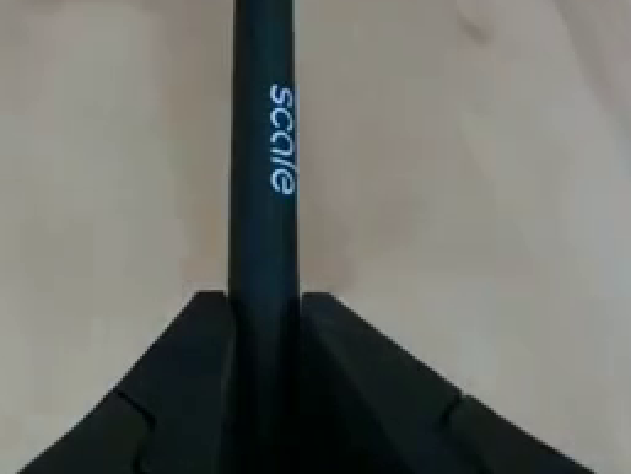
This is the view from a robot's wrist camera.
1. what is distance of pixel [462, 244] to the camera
25.0 centimetres
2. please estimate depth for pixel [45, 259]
23.9 centimetres
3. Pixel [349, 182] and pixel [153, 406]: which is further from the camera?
pixel [349, 182]
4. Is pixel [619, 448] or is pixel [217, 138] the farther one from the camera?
pixel [217, 138]
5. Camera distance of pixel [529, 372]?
23.5 centimetres
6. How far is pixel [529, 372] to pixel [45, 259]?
14.5 centimetres
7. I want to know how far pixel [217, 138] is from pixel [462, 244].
8.4 centimetres
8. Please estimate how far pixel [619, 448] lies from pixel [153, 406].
18.7 centimetres
